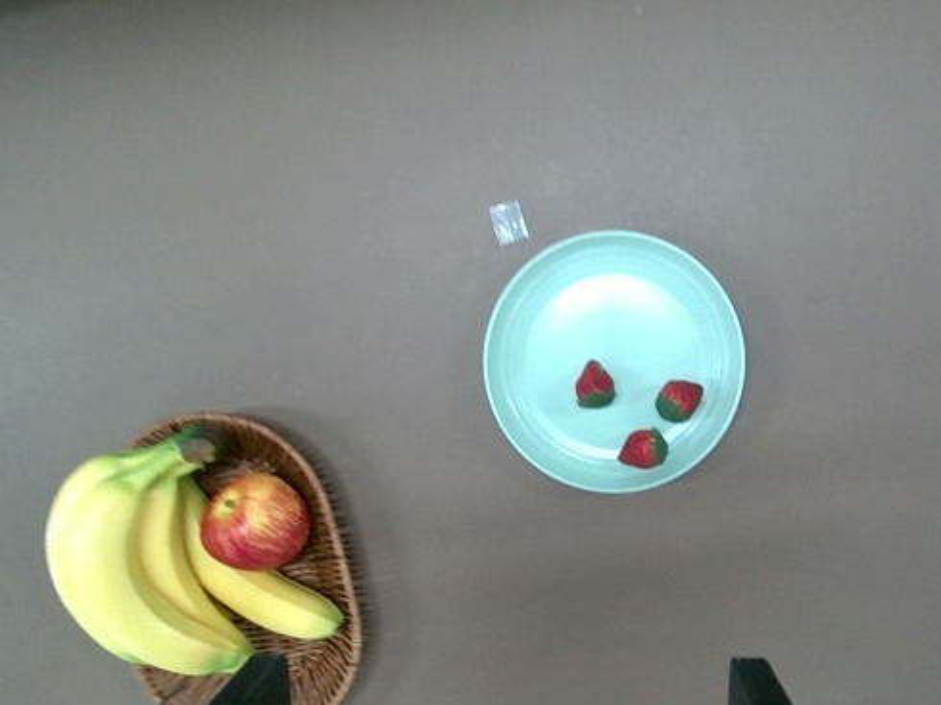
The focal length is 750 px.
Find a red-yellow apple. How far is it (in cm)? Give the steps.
Location: (256, 521)
Edges: (221, 490), (293, 562)
Apparent size = √((293 − 221)² + (562 − 490)²) = 102 px
Physical size ≈ 7.8 cm
Depth = focal length × physical size / apparent size = 750 × 7.8 / 102 = 57.4 cm
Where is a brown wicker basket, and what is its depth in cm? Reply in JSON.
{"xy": [325, 661], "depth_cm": 61.8}
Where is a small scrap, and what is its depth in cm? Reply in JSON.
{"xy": [509, 219], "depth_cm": 58.3}
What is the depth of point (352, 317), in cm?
60.2
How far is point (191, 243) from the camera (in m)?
0.609
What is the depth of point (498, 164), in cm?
58.0
